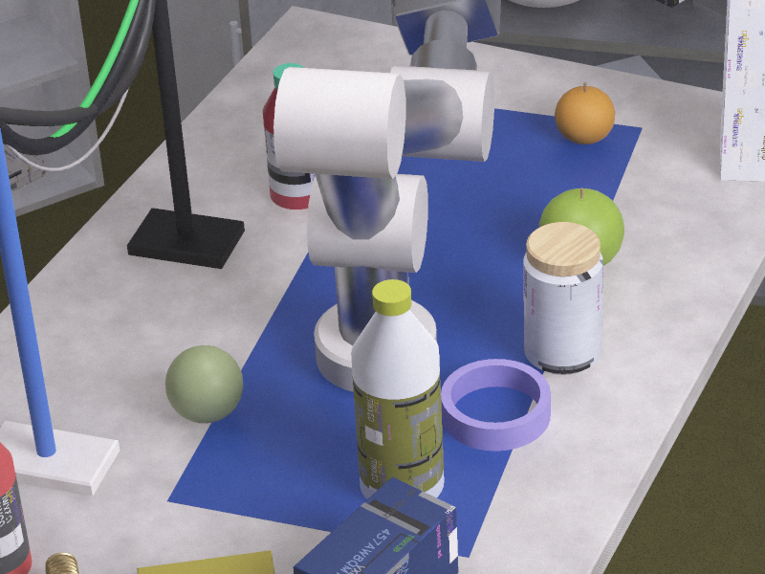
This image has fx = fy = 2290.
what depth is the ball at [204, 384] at 1.93 m.
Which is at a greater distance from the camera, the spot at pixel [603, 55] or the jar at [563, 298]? The spot at pixel [603, 55].
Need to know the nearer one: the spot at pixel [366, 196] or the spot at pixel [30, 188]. The spot at pixel [366, 196].
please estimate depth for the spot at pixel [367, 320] 1.96 m.
